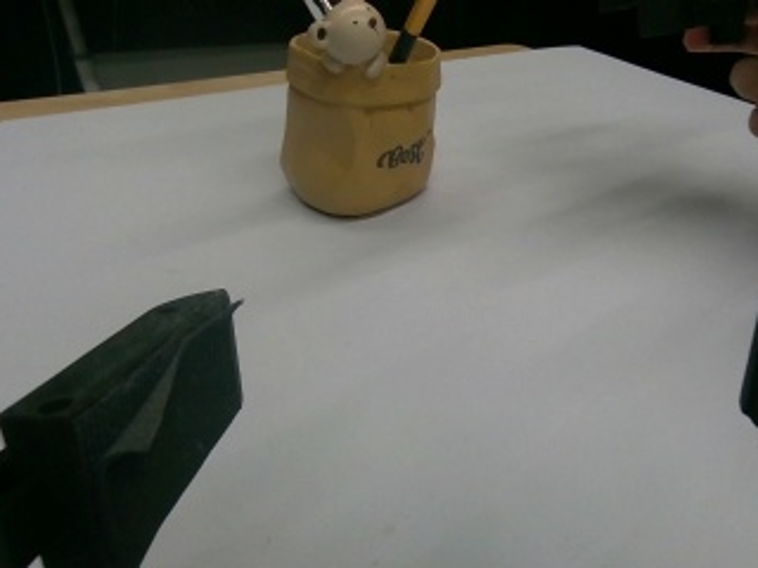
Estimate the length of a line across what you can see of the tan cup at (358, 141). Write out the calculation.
True size ≈ 7.2 cm
Edge pixels: (353, 213), (364, 67)
Apparent size = √((364 - 353)² + (213 - 67)²) = 146 px
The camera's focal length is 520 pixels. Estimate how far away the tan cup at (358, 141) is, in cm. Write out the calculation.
Distance from the camera = focal length · true size / apparent size = 520 · 7.2 / 146 = 25.6 cm
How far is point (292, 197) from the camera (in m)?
0.286
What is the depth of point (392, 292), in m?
0.229
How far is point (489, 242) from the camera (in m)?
0.270
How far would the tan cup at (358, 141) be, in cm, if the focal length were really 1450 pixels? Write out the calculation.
Distance from the camera = focal length · true size / apparent size = 1450 · 7.2 / 146 = 71.5 cm
